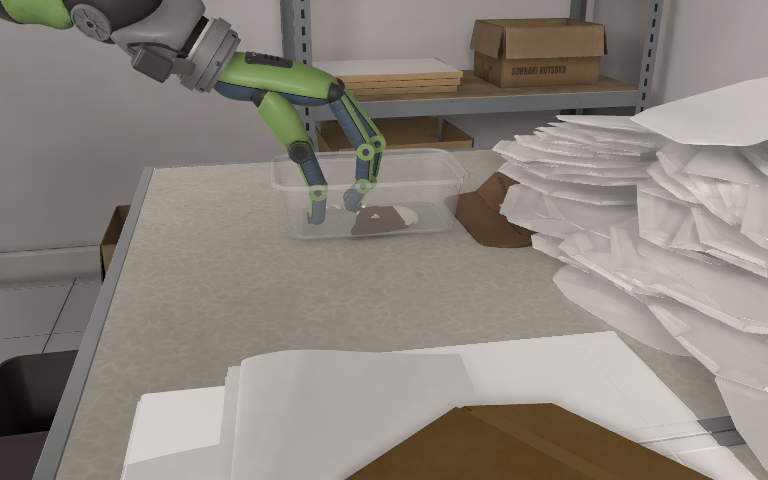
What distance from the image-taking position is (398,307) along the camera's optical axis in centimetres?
51.5

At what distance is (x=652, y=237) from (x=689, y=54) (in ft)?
4.97

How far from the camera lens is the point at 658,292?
45.0cm

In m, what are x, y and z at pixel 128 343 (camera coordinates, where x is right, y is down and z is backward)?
(-0.170, 0.069, -0.468)

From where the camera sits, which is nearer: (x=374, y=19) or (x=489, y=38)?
(x=489, y=38)

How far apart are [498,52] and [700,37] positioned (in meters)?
0.50

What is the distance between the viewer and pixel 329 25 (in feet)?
6.88

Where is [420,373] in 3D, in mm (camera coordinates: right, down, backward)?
(22, 79, -418)

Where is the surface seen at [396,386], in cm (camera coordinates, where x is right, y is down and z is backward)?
(0.7, 8.4, -40.5)

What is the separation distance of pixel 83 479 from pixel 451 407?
0.19m

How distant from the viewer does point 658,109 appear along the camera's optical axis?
0.60 m

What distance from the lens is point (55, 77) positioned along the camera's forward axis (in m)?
1.99

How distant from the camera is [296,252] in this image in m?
0.61

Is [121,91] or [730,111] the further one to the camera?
[121,91]

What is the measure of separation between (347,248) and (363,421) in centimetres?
26.0

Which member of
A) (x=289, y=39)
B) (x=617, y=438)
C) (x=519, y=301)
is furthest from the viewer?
(x=289, y=39)

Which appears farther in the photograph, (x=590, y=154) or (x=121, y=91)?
(x=121, y=91)

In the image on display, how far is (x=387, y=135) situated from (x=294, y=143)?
5.184ft

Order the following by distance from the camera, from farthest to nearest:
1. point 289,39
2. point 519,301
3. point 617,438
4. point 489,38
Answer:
1. point 289,39
2. point 489,38
3. point 519,301
4. point 617,438

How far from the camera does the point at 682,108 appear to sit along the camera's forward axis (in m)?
0.58

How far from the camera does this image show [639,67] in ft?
6.63

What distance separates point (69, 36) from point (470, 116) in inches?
47.94

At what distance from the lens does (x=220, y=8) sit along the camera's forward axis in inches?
79.37
